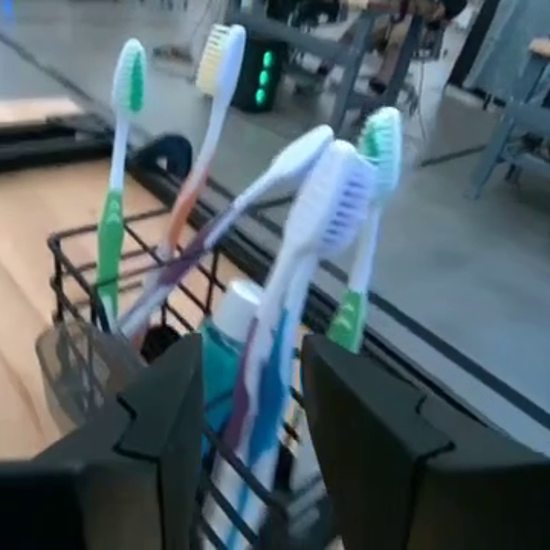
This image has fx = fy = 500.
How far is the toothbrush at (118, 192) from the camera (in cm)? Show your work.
True size ≈ 12.7 cm
Endpoints: (105, 321), (134, 38)
Apparent size = √((134 - 105)² + (321 - 38)²) = 284 px
Distance = focal length · true size / apparent size = 500 · 12.7 / 284 = 22.4 cm
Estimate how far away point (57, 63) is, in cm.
351.2
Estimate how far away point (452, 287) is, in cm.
200.2
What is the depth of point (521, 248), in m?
2.387
